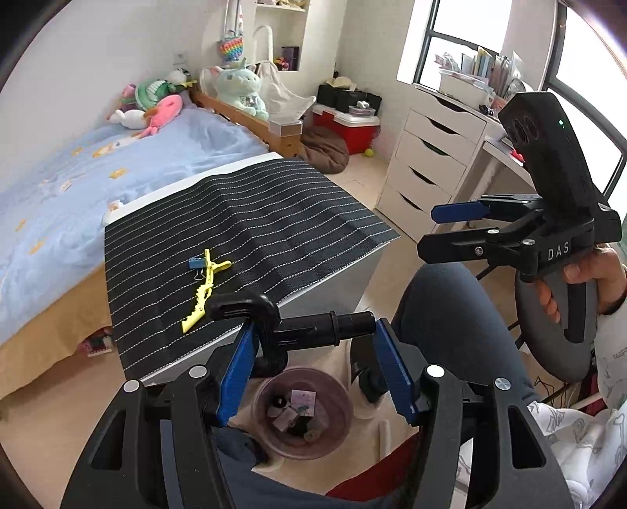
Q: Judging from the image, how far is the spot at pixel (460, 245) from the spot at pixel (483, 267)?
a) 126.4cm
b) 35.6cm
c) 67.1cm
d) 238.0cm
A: a
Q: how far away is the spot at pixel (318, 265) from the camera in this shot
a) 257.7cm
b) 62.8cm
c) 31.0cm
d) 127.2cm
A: c
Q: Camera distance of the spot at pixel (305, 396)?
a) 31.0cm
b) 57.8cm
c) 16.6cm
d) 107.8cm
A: b
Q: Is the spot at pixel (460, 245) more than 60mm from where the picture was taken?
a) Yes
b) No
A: a
